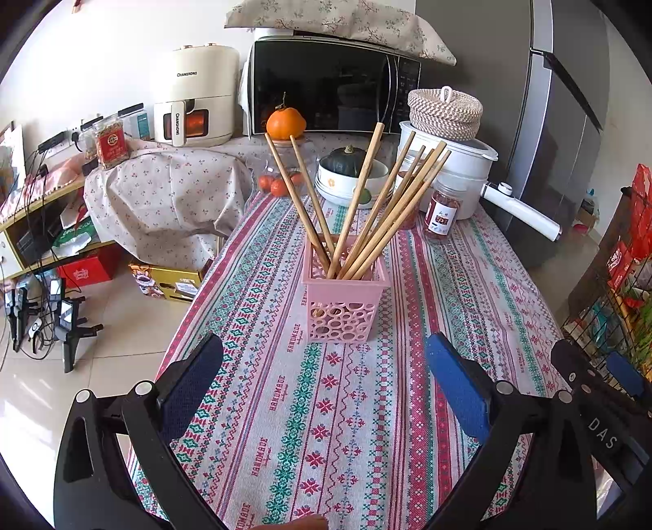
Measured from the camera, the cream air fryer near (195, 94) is 45.7 cm away.
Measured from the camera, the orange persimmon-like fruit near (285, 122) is 43.7 cm away.
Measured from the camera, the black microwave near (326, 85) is 50.2 cm away.
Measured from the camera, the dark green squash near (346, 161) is 47.8 cm away.
